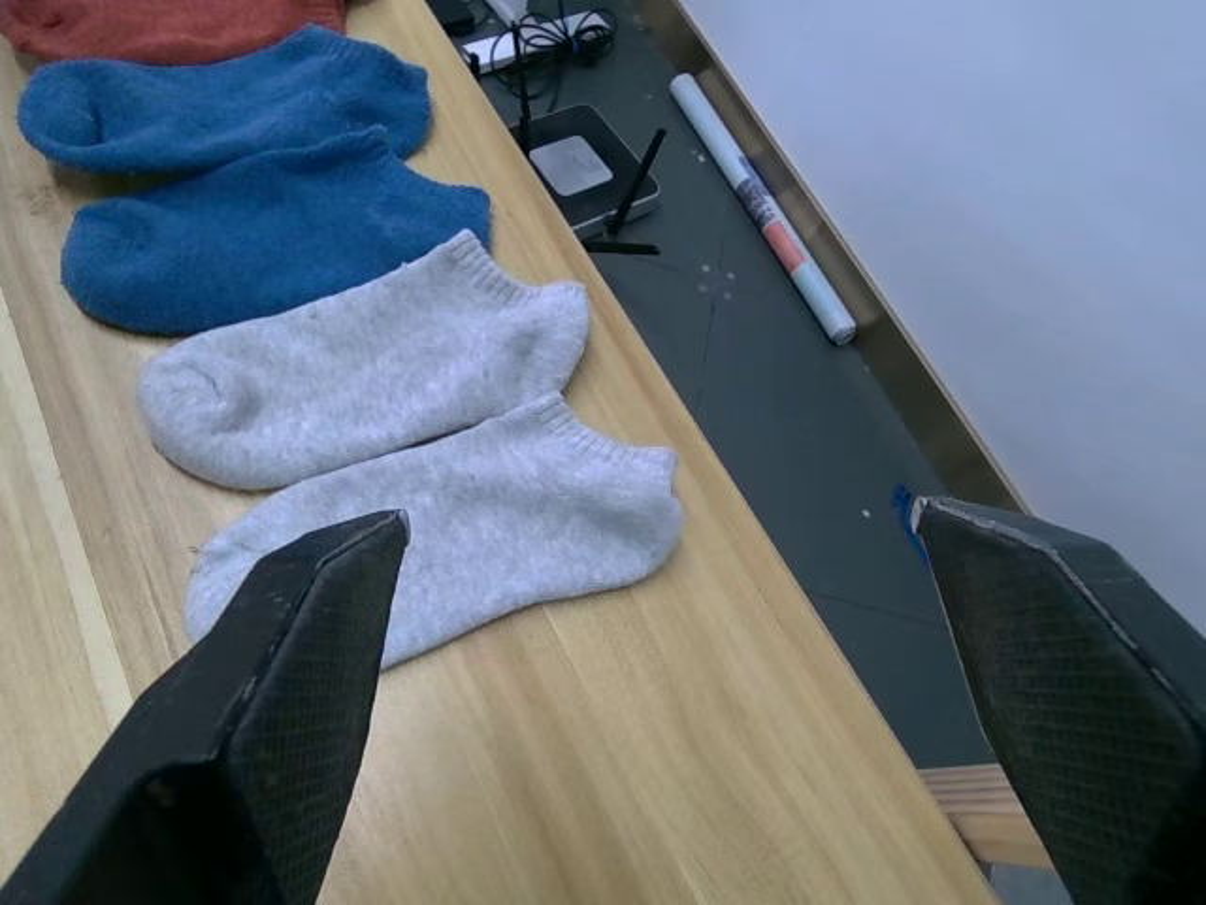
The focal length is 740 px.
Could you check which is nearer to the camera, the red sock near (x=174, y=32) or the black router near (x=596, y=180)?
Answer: red sock
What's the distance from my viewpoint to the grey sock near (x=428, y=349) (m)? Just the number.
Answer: 0.336
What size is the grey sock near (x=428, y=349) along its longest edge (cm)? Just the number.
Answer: 19.8
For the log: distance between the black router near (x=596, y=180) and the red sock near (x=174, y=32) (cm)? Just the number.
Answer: 84.4
